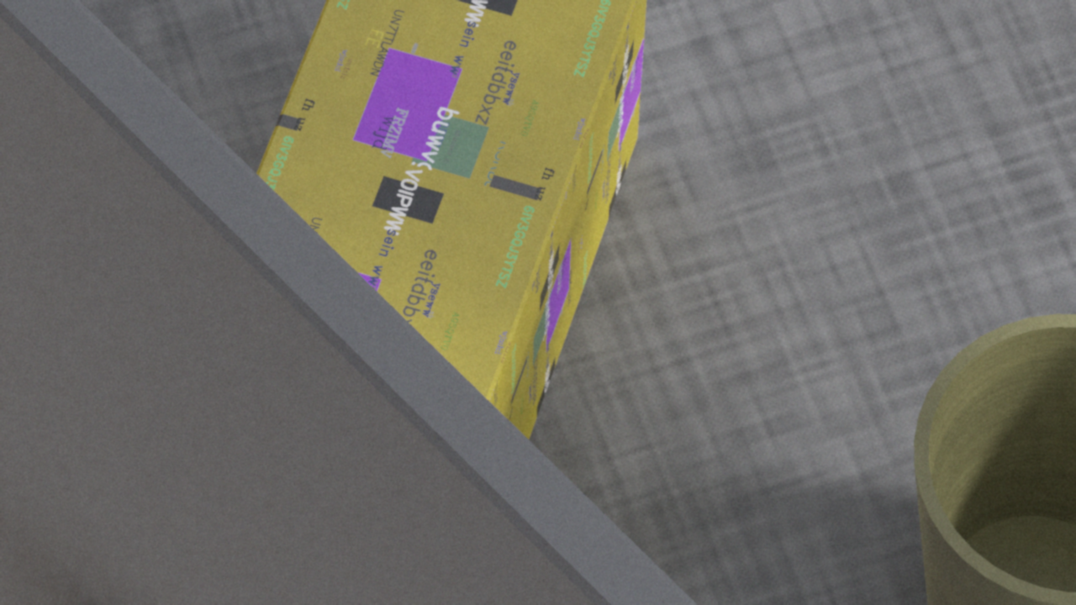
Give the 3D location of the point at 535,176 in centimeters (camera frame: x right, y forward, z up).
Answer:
(0.0, 91.4, 2.6)

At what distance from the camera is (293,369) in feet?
1.626

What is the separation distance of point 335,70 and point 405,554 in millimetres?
426

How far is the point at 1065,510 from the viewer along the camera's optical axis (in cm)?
95.5

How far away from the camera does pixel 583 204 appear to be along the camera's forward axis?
3.106 ft

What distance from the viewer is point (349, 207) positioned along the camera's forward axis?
91.1 centimetres

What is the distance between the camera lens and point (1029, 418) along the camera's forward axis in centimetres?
92.7

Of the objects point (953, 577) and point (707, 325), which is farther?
point (707, 325)

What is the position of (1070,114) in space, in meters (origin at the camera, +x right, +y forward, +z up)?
(0.122, 1.010, 0.043)

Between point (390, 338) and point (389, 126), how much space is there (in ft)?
1.455

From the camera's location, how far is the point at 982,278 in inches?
39.00

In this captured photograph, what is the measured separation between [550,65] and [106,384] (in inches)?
14.63

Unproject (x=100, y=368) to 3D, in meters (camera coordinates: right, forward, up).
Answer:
(-0.056, 0.562, -0.008)

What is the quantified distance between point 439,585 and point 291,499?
0.108 feet

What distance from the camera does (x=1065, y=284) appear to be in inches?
38.98

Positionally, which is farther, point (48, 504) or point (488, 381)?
point (488, 381)

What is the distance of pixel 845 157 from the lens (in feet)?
3.295

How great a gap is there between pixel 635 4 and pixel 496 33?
0.031 meters

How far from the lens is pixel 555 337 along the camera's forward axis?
96.4 cm

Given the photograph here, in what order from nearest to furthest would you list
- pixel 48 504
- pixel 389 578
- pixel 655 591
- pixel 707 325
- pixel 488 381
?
pixel 655 591
pixel 389 578
pixel 48 504
pixel 488 381
pixel 707 325

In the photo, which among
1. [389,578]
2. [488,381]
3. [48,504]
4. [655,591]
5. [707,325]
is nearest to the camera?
[655,591]

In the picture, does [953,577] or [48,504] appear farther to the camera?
[953,577]

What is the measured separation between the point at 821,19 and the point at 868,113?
27 millimetres
